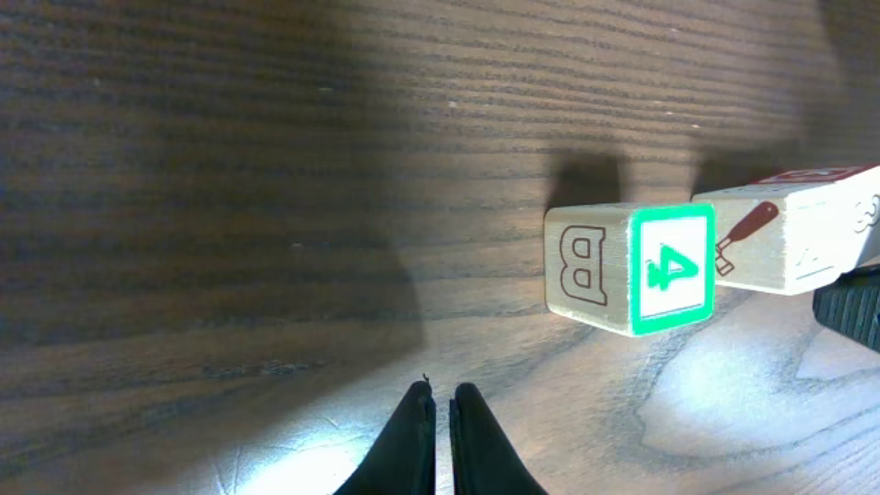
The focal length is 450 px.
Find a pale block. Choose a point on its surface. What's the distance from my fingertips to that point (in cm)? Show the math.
Where the fingertips would meet: pixel (439, 406), depth ≈ 9.5 cm
Pale block: pixel (627, 249), depth ≈ 9.9 cm
Forward = object depth - fingertip depth = 9.9 - 9.5 = 0.4 cm
Right of the fingertips ≈ 4.2 cm
Down from the fingertips ≈ -3.3 cm
Distance = √(forward² + right² + down²) = √(0.4² + 4.2² + (-3.3)²) = 5.4 cm
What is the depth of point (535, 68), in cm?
11.8
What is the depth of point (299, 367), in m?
0.098
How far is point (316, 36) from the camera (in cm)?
9.4
